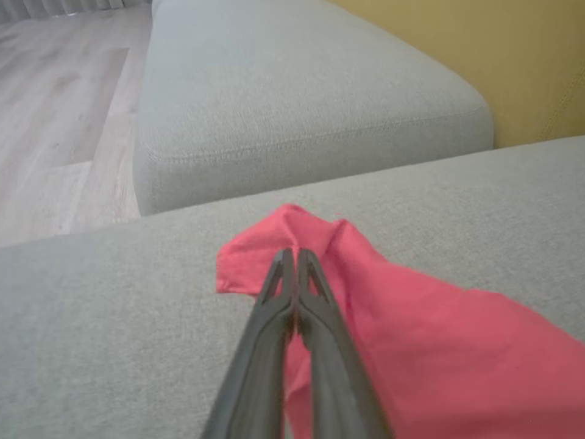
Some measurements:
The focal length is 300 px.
The depth of the surface at <470, 100> is 18.3 inches.
Measured in 3D, the distance from the surface at <54, 409> to the surface at <191, 363> is 2.7 inches.
For the surface at <54, 409> versus the surface at <468, 161>, closer to the camera is the surface at <54, 409>.
The camera sees the surface at <191, 363> at a depth of 5.9 inches.
